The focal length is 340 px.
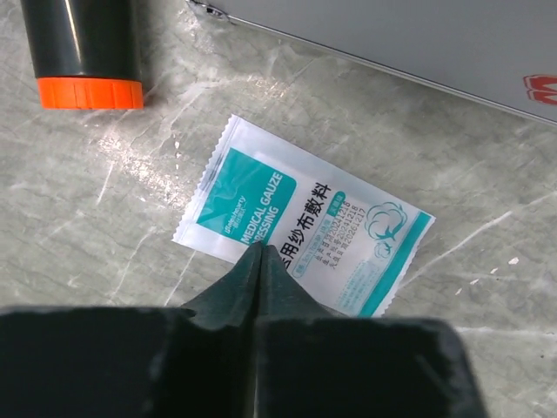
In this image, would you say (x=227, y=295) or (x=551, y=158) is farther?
(x=551, y=158)

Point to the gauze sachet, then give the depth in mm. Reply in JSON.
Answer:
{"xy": [300, 226], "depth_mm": 152}

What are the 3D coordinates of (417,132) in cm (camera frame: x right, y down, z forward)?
(5.9, -3.3, 14.4)

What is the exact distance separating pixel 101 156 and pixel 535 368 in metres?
0.235

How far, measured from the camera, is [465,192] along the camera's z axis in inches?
5.95

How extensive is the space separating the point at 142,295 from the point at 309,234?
0.082 meters

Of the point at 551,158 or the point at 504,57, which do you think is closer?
the point at 504,57

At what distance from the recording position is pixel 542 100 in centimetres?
11.4

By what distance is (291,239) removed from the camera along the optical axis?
0.153m

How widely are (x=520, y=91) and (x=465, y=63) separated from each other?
1.03 inches

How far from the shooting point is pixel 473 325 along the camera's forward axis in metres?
0.168

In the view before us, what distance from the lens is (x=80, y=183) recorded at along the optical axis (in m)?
0.143

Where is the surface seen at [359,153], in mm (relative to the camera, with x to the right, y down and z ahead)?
(35, -25, 145)

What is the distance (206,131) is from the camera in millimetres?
140

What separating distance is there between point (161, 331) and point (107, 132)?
5.00 inches

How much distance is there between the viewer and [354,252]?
156 millimetres

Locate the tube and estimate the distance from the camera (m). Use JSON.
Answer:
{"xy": [83, 43], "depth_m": 0.104}

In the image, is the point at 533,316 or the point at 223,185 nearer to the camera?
the point at 223,185

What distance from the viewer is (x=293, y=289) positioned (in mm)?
95
